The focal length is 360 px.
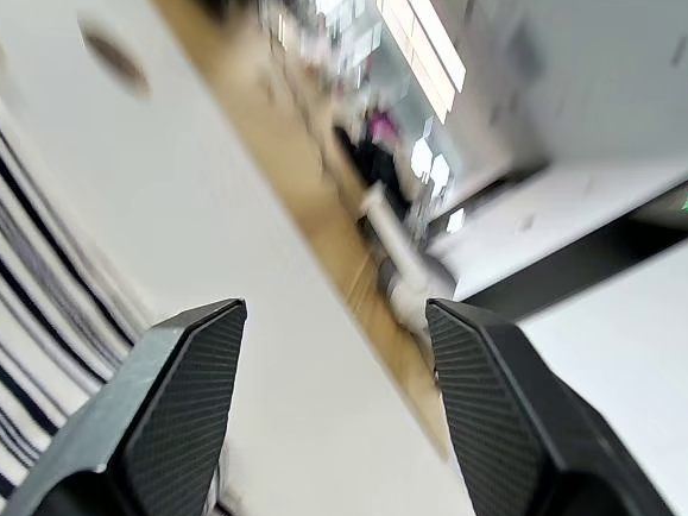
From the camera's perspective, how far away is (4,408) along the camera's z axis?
0.12 m

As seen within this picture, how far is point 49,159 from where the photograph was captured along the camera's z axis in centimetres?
17.2

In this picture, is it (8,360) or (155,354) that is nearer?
(155,354)

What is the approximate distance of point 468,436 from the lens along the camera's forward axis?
0.07 metres

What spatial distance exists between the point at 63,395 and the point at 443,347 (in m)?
0.14

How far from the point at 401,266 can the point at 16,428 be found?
17.78 inches

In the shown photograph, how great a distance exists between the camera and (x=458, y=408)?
0.259 ft

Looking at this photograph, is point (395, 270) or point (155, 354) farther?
point (395, 270)

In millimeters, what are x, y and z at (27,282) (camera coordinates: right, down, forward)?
(-123, 9, 139)

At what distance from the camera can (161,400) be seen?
2.30 inches

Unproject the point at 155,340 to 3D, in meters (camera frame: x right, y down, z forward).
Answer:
(-0.037, 0.016, 0.069)

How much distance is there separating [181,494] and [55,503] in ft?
0.07

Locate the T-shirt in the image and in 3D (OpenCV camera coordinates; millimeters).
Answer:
[10,313], at (-122, 20, 129)

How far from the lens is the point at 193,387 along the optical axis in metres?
0.07

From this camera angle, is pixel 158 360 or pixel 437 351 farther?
pixel 437 351

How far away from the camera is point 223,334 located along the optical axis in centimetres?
8.7

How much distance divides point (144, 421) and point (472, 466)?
6.3 cm

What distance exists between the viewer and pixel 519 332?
0.07 metres
